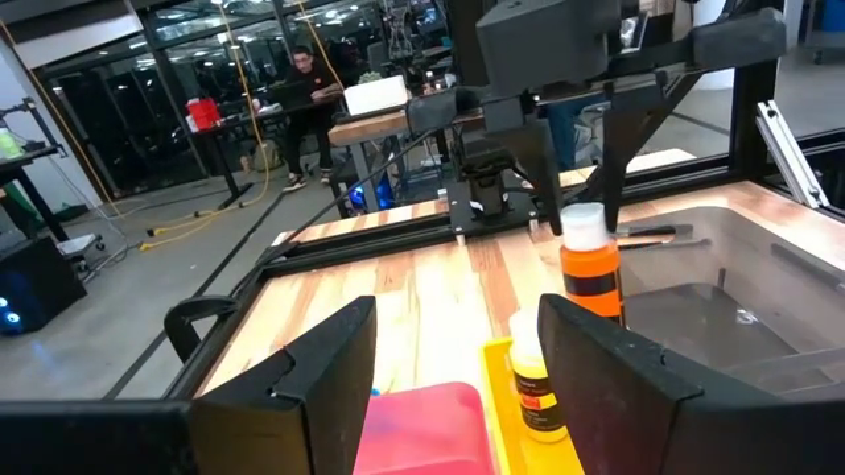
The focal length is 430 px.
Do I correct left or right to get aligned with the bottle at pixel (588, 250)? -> right
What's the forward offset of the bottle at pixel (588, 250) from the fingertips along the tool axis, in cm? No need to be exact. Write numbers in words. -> fourteen centimetres
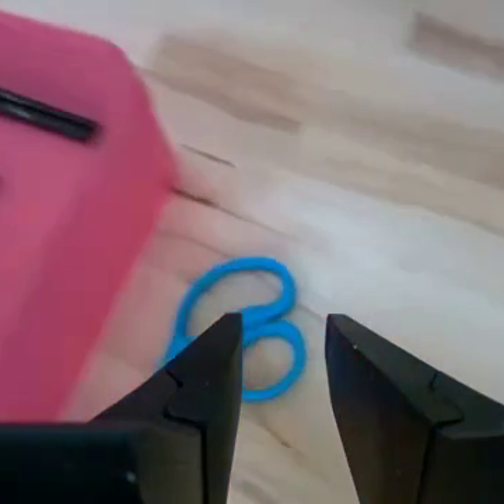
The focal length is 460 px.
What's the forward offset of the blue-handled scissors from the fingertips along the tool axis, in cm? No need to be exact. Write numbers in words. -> seven centimetres
